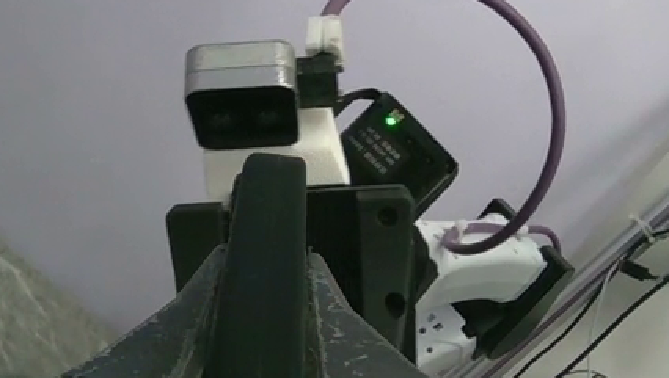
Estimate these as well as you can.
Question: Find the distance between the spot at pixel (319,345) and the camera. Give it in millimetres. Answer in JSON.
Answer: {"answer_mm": 92}

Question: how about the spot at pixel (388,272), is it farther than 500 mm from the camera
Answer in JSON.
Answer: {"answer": false}

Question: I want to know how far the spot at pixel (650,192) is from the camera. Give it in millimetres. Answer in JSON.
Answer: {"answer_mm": 956}

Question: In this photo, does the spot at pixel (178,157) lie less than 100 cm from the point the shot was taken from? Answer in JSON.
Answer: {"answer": true}

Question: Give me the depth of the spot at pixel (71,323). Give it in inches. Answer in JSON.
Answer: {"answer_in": 30}

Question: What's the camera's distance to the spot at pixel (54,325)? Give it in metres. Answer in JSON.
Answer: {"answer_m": 0.72}

